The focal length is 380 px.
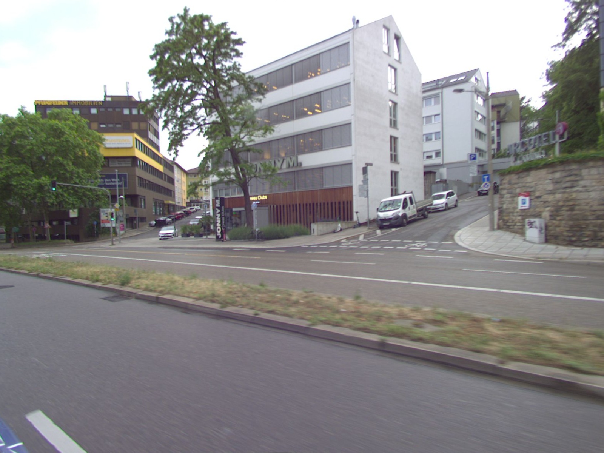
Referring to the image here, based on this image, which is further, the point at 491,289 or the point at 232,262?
the point at 232,262

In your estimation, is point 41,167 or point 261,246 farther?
point 41,167

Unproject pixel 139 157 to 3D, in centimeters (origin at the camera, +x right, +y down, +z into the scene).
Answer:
(-3060, -1256, 6947)

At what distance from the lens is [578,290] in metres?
7.96

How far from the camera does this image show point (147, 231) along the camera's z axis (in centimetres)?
6245

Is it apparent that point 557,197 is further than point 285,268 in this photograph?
Yes

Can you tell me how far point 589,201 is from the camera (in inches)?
641

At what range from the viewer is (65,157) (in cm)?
4974

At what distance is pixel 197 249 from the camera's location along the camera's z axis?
86.3ft

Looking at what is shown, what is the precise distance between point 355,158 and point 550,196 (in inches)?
634

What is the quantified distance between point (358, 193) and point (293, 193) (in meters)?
6.99

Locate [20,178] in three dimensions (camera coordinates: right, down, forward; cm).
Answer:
(-3536, -582, 4564)

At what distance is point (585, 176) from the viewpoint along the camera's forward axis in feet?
53.6

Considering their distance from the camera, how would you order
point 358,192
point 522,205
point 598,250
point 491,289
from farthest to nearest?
point 358,192 → point 522,205 → point 598,250 → point 491,289

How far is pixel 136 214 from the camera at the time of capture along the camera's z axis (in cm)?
5816

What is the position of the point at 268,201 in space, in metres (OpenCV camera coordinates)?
(-3.39, -2.49, 38.12)

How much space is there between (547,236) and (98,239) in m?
55.4

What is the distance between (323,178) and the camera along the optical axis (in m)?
34.0

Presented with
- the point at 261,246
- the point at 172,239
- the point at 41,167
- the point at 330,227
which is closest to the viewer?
the point at 261,246

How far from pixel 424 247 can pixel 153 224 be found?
59797 mm

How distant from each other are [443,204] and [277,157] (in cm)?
1608

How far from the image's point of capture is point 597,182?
52.9 ft

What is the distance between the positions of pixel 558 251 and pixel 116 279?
52.5 ft
